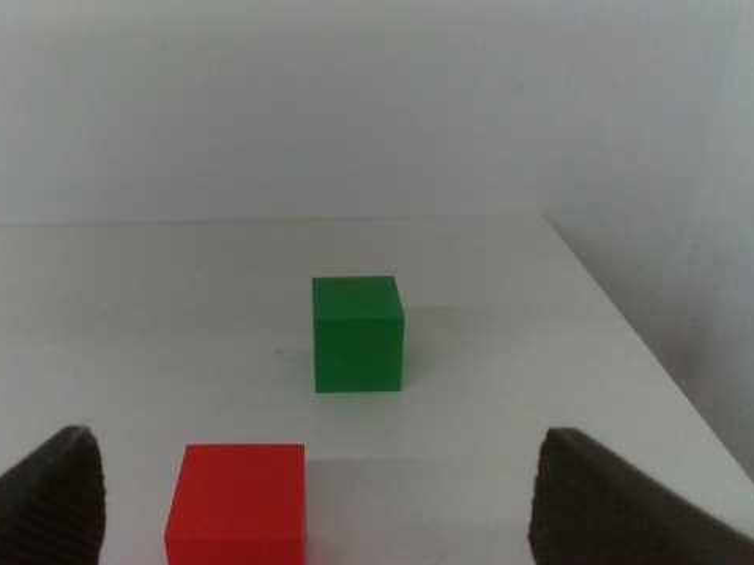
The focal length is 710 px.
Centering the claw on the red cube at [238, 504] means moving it 0.02 m to the left and 0.10 m down.
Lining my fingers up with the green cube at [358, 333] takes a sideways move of 0.04 m to the right.
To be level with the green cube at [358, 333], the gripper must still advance 0.26 m.
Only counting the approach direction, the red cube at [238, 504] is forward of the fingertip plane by 0.12 m.
